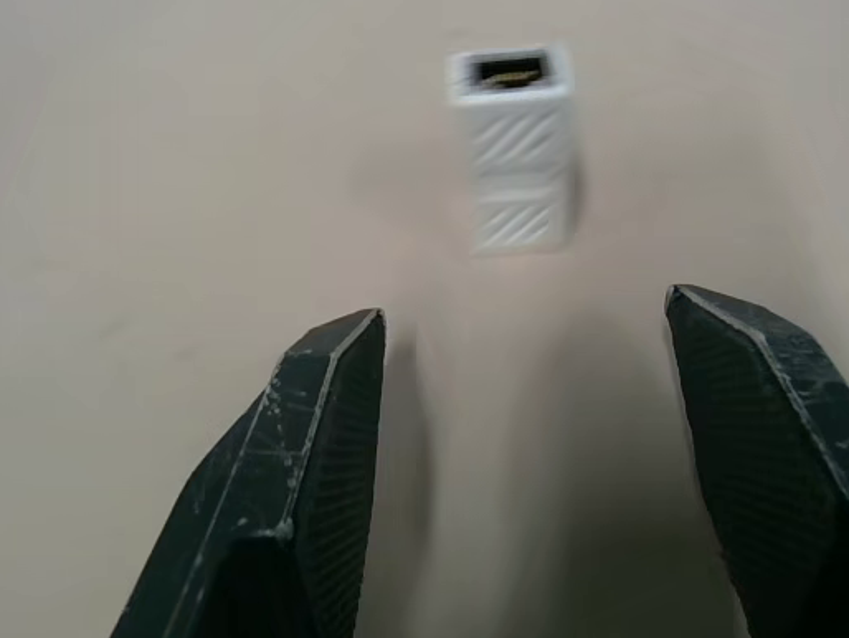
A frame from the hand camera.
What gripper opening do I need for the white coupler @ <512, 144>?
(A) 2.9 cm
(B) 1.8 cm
B
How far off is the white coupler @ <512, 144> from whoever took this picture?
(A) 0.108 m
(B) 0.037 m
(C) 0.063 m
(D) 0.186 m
A
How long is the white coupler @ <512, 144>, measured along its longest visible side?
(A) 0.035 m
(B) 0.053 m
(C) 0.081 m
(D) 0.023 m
A
